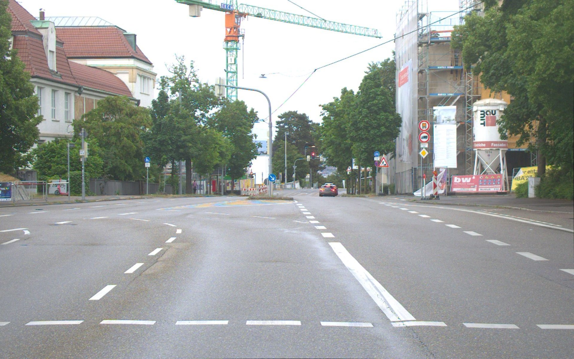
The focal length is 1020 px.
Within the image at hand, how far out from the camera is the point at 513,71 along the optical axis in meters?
46.6

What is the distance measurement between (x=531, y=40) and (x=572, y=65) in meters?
2.56

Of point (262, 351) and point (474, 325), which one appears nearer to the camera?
point (262, 351)

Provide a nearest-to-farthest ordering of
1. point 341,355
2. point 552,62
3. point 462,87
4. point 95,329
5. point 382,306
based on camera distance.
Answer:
point 341,355
point 95,329
point 382,306
point 552,62
point 462,87

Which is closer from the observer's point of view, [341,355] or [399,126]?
[341,355]

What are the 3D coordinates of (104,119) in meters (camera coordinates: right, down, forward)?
(-14.09, -4.35, 79.94)

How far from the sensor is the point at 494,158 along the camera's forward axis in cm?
7109

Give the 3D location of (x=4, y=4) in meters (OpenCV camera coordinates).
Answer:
(-16.43, -9.98, 60.11)

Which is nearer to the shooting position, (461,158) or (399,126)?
(461,158)

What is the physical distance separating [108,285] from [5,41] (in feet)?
160

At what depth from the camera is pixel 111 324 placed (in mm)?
9780

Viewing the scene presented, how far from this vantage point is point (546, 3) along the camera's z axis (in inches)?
1625

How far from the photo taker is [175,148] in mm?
77799

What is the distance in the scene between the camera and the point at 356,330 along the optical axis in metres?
9.63

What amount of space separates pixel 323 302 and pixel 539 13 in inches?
1214

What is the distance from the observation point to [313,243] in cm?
2056

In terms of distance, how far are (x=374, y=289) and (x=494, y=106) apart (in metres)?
59.7

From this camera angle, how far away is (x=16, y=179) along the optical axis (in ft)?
177

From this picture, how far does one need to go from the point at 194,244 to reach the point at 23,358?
11.8 m

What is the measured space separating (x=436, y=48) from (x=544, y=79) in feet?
132

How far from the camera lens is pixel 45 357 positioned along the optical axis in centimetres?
800

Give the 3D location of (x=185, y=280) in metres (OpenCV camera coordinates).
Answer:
(-1.33, 1.39, 13.66)

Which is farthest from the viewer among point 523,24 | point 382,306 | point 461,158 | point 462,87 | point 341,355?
point 462,87
